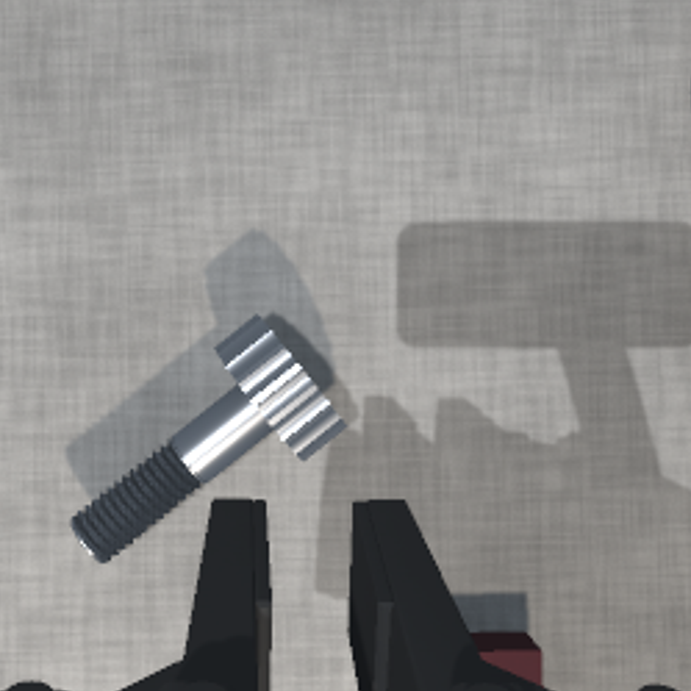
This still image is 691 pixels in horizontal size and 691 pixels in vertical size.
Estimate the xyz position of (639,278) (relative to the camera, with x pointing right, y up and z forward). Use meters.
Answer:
(0.083, 0.019, 0.298)

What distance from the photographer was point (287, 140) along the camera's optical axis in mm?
288

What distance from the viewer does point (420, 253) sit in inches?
11.52

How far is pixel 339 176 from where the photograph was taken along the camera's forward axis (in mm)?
290

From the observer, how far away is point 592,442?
298 millimetres

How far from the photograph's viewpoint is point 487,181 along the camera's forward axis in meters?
0.29

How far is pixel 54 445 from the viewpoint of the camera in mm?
285

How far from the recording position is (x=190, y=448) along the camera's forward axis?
262 millimetres

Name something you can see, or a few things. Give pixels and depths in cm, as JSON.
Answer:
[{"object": "bolt", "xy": [215, 439], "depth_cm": 26.2}]

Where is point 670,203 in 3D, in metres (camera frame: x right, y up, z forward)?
(0.092, 0.041, 0.298)

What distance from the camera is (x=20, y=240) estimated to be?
0.927ft
